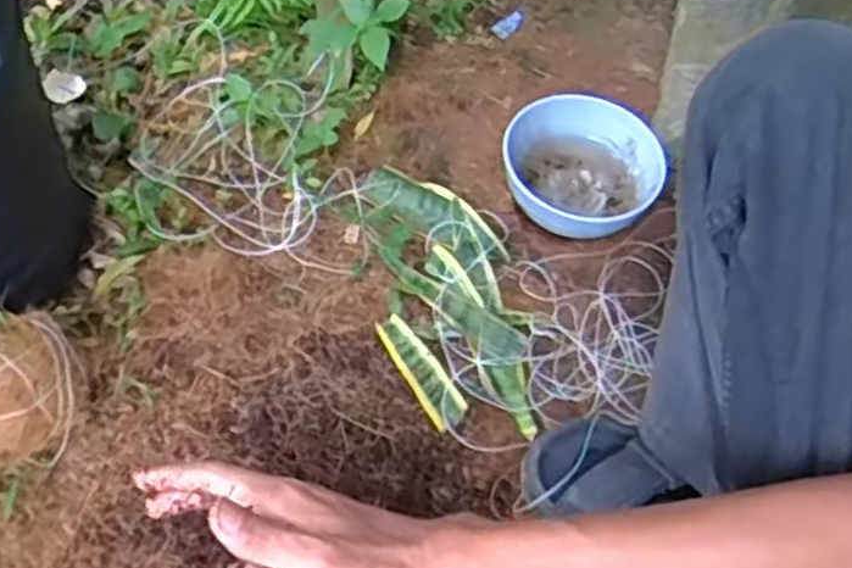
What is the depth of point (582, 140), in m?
0.791
